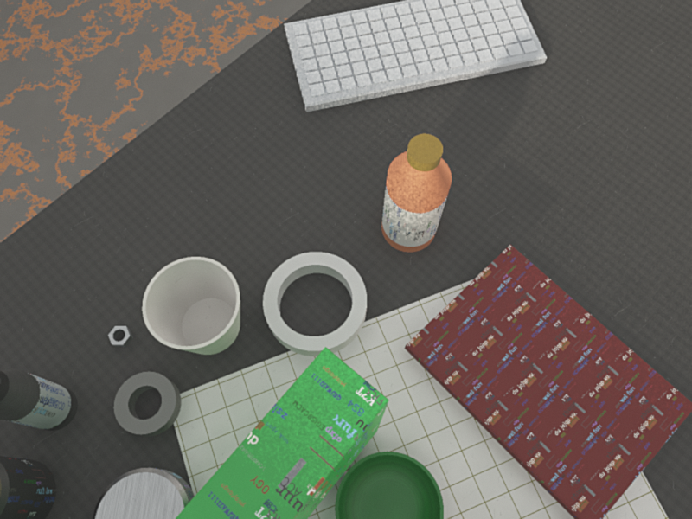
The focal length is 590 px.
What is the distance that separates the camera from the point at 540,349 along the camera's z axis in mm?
582

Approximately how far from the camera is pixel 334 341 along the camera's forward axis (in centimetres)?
57.7

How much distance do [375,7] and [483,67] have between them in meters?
0.16

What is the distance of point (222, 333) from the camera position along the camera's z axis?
527 mm

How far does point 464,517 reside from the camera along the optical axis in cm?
53.9

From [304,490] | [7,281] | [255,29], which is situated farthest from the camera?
[255,29]

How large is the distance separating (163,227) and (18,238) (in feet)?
0.52

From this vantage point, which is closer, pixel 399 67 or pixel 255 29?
pixel 399 67

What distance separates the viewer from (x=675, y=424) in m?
0.55

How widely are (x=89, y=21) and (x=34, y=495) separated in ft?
5.36

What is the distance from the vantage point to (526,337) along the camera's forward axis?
23.09 inches

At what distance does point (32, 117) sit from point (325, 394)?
1590 mm

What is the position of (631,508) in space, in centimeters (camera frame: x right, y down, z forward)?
(26.2, 22.8, 54.1)

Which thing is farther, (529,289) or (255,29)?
(255,29)

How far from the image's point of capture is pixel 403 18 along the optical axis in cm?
74.0

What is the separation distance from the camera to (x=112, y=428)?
1.876ft

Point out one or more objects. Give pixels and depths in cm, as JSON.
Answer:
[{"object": "bottle", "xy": [415, 195], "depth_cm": 53.1}, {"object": "cup", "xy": [193, 305], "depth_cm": 61.4}, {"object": "keyboard", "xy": [407, 48], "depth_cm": 72.2}]

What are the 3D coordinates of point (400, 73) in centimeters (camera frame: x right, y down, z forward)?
(6.6, -22.2, 70.8)
